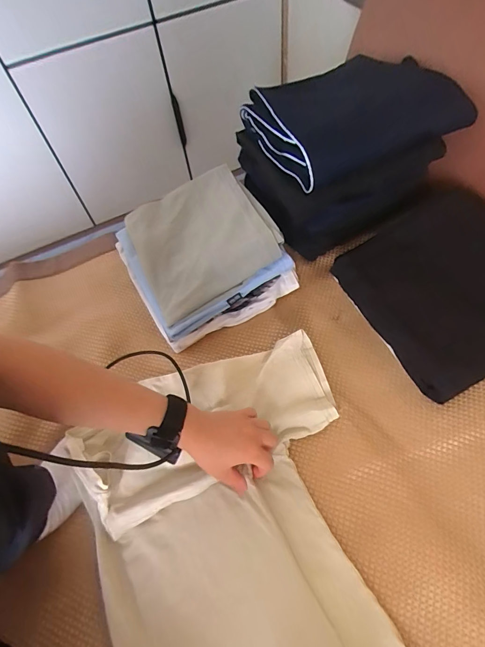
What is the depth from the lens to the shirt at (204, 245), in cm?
60.8
